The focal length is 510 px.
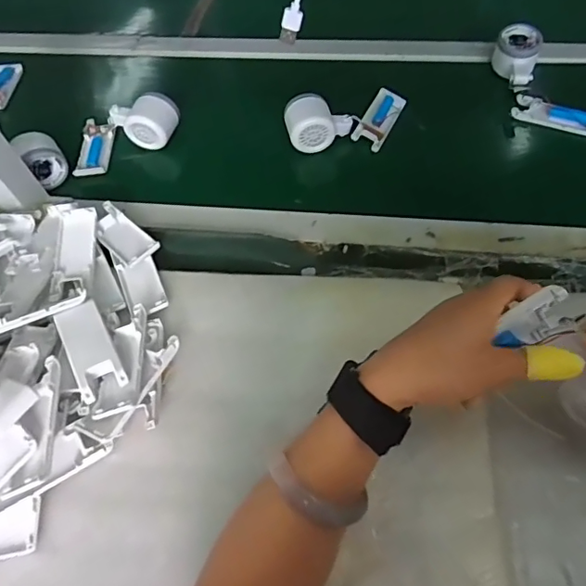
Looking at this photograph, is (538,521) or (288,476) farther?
(538,521)

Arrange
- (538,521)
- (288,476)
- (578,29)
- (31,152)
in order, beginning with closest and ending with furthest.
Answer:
1. (288,476)
2. (538,521)
3. (31,152)
4. (578,29)

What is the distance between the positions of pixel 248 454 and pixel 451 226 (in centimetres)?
31.4

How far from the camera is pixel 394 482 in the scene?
0.43 metres

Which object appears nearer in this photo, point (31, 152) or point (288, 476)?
point (288, 476)

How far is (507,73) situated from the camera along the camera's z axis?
652mm

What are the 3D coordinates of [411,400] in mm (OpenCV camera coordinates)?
(83, 73, 368)

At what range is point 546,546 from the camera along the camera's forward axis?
0.40 metres

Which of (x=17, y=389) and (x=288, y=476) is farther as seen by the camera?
(x=17, y=389)

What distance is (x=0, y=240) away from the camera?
566mm

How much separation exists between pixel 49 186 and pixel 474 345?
1.806 ft

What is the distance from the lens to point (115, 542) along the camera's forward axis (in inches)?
17.48

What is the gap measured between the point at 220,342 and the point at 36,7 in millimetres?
1086

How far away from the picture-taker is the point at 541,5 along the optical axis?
1168mm

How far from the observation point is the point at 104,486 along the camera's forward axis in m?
0.46

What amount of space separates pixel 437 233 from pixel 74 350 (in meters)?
0.38

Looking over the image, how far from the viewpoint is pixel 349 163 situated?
666 millimetres

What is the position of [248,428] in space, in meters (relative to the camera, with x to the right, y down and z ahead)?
(-0.037, 0.111, 0.456)

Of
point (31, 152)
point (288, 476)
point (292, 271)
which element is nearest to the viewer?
point (288, 476)

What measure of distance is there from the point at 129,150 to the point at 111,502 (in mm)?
427

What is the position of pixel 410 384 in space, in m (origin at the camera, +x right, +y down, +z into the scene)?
(0.083, 0.062, 0.369)

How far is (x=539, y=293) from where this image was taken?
347 mm

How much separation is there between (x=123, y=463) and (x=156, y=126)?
0.40m
